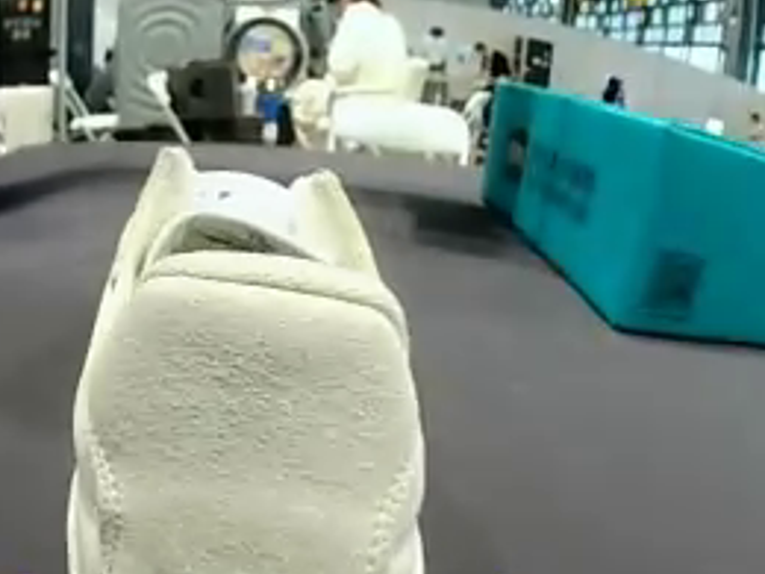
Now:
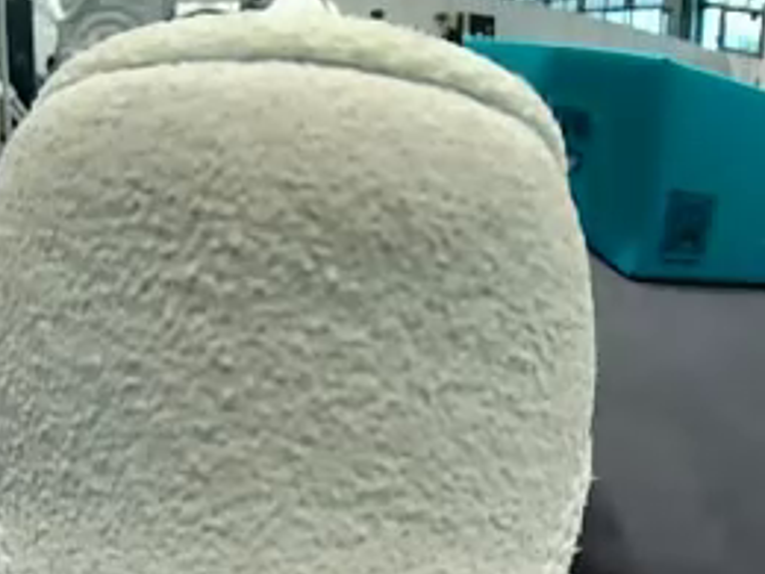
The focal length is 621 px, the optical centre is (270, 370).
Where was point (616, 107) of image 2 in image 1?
[619, 166]
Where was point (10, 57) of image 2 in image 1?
[68, 46]
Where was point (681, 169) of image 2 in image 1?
[674, 229]
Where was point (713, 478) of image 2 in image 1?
[639, 520]
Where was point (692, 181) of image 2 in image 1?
[685, 241]
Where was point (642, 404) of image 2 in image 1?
[591, 448]
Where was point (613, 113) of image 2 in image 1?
[616, 171]
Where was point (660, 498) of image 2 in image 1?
[581, 532]
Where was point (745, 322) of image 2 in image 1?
[722, 378]
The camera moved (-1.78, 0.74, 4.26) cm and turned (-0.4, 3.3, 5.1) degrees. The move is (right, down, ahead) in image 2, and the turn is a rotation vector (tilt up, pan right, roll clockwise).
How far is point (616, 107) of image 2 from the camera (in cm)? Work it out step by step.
In image 1: (619, 166)
Lens distortion: too large to triangulate
Estimated depth: about 33.0 cm
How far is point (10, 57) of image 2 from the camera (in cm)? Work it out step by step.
In image 1: (68, 46)
Lens distortion: too large to triangulate
Estimated depth: about 366.2 cm
